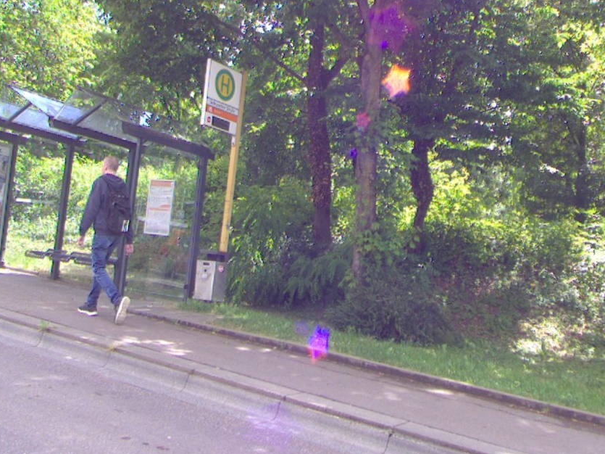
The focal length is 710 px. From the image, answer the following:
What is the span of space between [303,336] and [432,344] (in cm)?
259

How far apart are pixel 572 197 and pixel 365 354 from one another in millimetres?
14709

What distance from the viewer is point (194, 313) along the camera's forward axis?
9.85 metres

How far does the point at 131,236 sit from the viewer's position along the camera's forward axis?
29.0ft

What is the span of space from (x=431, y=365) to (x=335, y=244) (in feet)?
23.0

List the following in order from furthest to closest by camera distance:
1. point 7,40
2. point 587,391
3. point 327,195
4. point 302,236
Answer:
point 7,40 > point 302,236 > point 327,195 > point 587,391

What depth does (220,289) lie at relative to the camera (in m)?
10.3

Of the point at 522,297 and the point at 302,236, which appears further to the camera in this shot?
the point at 302,236

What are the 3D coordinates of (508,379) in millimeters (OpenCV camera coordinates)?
(2207, 1559, 7516)

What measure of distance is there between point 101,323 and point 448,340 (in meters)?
5.29

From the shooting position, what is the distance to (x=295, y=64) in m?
14.2

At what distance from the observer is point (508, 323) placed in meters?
11.6

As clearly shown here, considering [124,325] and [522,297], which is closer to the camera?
[124,325]

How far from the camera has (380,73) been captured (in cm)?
1031

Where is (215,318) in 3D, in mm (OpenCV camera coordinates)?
(-1150, 1168, 9591)

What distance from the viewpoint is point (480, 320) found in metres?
11.9

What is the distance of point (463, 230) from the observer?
580 inches

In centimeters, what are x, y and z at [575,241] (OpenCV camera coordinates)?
(533, 28, 1372)

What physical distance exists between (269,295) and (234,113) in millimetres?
3700

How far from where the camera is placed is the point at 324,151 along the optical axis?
1430 cm

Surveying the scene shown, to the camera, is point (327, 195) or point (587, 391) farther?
point (327, 195)

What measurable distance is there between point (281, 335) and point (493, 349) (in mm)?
3742

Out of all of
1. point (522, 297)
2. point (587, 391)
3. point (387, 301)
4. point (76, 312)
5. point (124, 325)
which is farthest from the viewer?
point (522, 297)
